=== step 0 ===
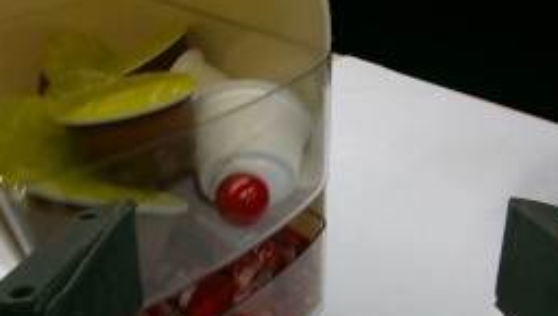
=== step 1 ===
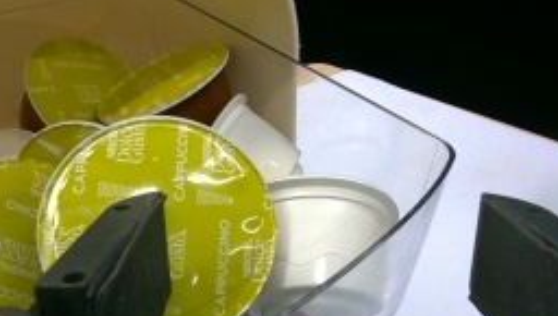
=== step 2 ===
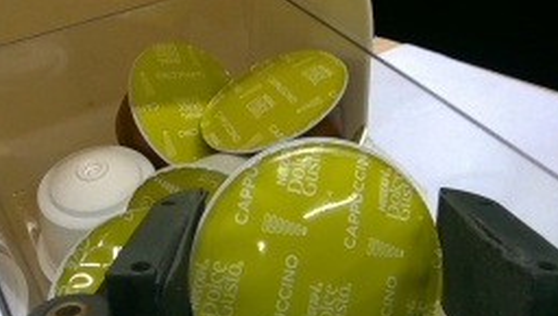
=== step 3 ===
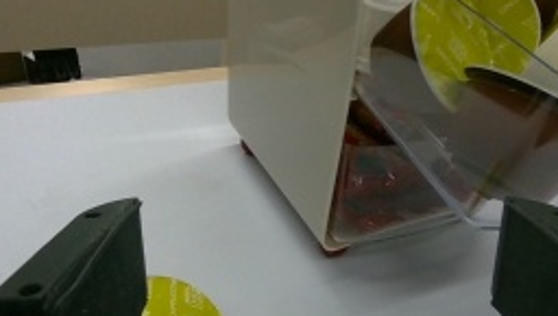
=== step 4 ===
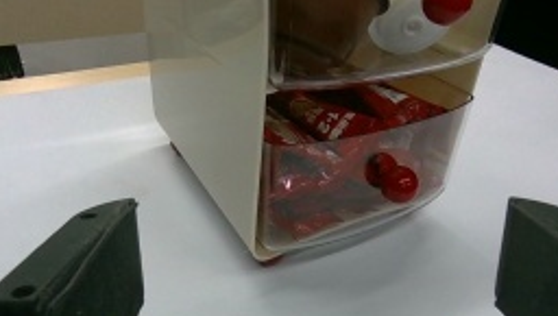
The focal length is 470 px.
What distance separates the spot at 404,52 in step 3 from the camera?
Somewhere near 172 mm.
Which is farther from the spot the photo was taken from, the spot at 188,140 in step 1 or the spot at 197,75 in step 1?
The spot at 197,75 in step 1, by depth.
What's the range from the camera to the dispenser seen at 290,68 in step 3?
The depth is 249 mm.
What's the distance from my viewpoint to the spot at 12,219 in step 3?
About 281 mm.
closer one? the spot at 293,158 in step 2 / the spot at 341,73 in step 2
That's the spot at 293,158 in step 2.
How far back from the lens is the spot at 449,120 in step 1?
I'd say 475 mm.
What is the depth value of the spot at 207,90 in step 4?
The depth is 228 mm.
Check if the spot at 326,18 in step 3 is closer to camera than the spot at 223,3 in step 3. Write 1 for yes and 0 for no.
1
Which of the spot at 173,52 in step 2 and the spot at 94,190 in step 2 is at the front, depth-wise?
The spot at 94,190 in step 2, it seems.
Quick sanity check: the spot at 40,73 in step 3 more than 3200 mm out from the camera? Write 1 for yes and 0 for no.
0
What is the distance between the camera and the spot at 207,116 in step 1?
Close to 178 mm.
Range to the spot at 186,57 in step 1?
Maybe 188 mm.
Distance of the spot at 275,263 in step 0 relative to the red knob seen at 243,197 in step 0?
About 71 mm apart.
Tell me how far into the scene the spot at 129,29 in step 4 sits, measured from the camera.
1630 mm or so.
